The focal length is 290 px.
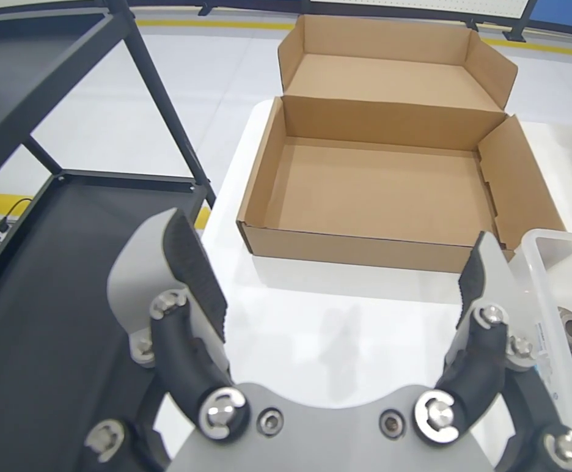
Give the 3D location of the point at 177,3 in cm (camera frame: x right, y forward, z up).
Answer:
(-59.9, 154.3, 126.0)

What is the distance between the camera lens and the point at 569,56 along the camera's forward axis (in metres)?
1.557

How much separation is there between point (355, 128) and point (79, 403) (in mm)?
512

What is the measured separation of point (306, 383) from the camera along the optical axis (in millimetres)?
262

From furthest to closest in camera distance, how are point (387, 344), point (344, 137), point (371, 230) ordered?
point (344, 137) → point (371, 230) → point (387, 344)

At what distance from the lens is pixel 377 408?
2.41 inches

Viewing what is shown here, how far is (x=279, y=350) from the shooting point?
278mm

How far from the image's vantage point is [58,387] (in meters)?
0.405

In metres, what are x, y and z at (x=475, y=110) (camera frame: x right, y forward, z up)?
(0.245, 0.344, 0.162)

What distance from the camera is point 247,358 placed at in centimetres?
27.6

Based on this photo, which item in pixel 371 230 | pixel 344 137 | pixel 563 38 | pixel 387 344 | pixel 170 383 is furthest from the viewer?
pixel 563 38

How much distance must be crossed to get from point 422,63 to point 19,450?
2.625 feet

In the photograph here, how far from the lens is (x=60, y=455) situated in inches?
14.17

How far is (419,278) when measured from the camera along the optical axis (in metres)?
0.302

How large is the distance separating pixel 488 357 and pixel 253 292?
0.255 meters

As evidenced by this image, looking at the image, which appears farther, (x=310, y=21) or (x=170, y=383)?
(x=310, y=21)

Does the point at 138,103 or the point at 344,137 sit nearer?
the point at 344,137

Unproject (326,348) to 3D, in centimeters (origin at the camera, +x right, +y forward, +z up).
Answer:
(3.8, 27.5, -10.5)

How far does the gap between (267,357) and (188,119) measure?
1305mm

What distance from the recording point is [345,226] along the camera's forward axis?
0.342 metres

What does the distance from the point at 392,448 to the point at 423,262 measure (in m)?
0.263

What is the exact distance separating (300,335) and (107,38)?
39.6 centimetres
